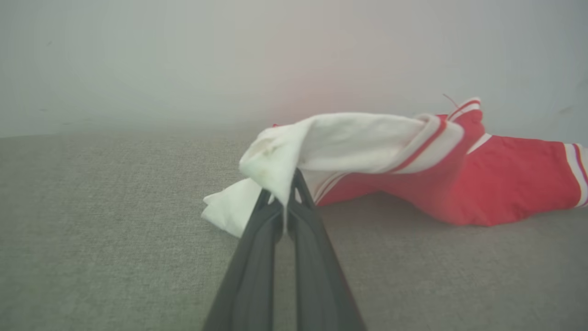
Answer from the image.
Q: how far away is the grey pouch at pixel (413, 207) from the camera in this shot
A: not in the image
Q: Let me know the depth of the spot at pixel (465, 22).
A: 32.5 cm
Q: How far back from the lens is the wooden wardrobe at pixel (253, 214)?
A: no wooden wardrobe visible
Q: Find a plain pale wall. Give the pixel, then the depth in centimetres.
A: (183, 60), 33.6 cm
